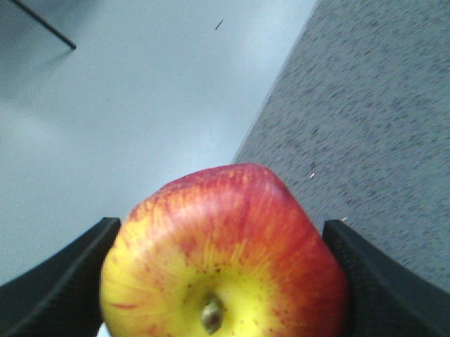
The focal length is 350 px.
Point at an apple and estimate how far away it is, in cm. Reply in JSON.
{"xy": [219, 256], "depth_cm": 8.9}
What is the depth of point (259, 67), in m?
1.262
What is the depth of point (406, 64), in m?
0.335
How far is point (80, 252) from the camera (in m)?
0.091
